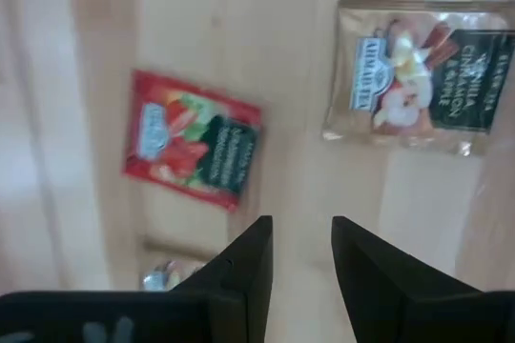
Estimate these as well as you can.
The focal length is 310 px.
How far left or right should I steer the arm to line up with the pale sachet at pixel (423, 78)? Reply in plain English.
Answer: 5.8 centimetres to the right.
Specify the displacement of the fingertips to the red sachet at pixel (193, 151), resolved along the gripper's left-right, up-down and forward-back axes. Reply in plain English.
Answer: I'd say 5.6 centimetres to the left, 0.6 centimetres up and 7.3 centimetres forward.
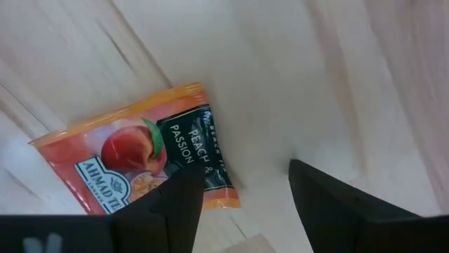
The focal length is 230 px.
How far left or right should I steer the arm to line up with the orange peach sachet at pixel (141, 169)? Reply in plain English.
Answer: 4.9 centimetres to the left.
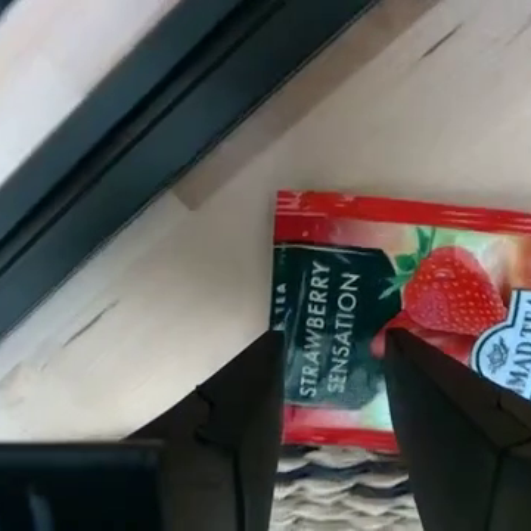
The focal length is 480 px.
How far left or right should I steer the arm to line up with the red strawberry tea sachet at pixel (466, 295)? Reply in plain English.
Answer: 2.6 centimetres to the right.
